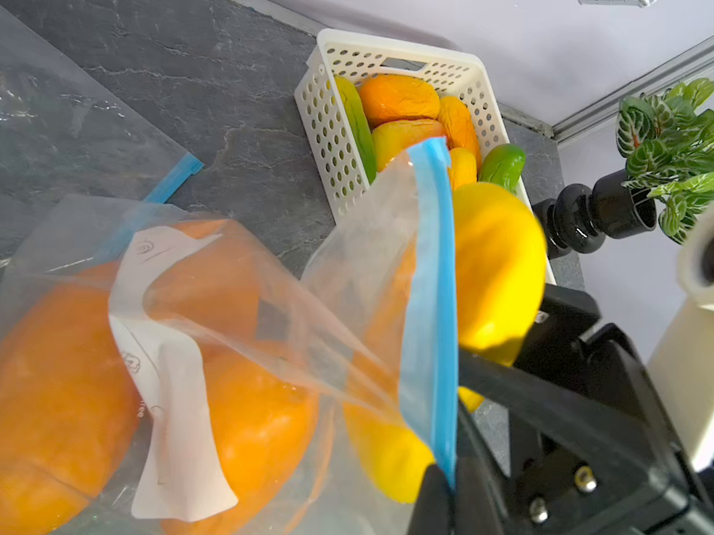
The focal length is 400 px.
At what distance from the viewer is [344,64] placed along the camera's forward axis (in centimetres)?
41.6

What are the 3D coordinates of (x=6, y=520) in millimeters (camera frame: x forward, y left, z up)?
(245, 168, -117)

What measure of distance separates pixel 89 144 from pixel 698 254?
1.301 feet

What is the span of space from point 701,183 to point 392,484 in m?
0.425

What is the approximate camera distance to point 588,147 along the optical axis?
2.365ft

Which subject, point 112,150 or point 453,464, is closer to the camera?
point 453,464

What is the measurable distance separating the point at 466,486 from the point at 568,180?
32.29 inches

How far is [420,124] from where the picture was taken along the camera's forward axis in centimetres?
43.6

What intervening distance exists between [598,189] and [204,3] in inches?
20.00

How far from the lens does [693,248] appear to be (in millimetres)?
107

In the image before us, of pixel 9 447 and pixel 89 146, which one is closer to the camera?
pixel 9 447

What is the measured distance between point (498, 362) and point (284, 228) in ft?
1.017

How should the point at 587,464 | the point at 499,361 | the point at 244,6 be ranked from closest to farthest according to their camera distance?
1. the point at 587,464
2. the point at 499,361
3. the point at 244,6

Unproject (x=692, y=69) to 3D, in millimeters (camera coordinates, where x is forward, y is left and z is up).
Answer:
(571, -563, 315)

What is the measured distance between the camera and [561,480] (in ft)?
0.387

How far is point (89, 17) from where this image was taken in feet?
1.216

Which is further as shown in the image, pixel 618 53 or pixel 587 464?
pixel 618 53

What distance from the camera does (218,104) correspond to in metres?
0.409

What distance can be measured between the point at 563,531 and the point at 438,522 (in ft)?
0.238

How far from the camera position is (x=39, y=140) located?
337mm

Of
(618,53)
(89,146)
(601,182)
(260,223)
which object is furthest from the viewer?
(618,53)

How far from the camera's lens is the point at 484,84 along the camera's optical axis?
50.6 centimetres

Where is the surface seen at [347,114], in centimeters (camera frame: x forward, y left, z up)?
(39.5, 0.6, 13.8)
